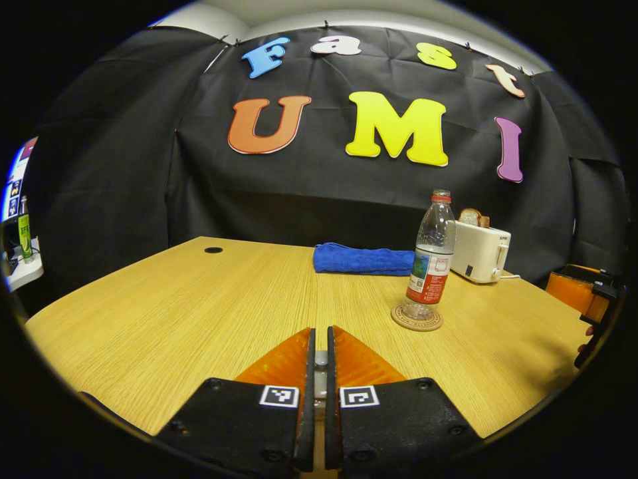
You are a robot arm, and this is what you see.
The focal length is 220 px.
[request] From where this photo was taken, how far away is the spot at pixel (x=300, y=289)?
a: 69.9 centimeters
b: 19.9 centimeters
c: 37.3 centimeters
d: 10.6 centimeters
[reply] c
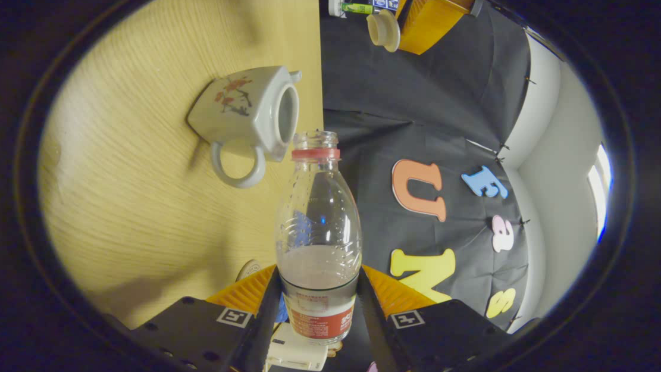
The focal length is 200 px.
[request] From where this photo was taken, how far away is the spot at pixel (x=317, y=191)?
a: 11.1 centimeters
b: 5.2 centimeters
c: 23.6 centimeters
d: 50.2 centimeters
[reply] a
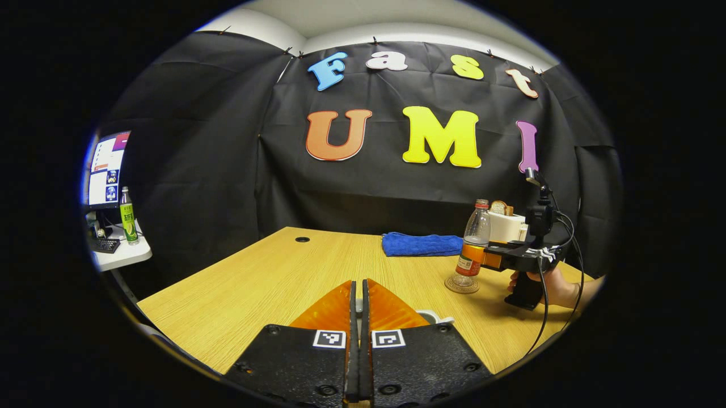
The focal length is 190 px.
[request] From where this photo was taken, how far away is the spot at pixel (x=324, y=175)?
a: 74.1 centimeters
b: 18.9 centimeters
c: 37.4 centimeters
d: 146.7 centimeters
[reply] a
